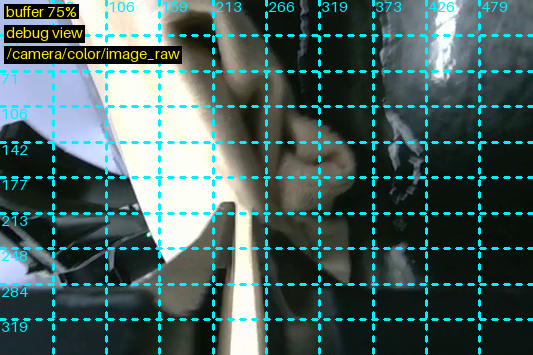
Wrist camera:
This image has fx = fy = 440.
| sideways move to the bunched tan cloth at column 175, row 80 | 1.9 cm to the left. |
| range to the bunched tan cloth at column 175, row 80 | 12.8 cm. |
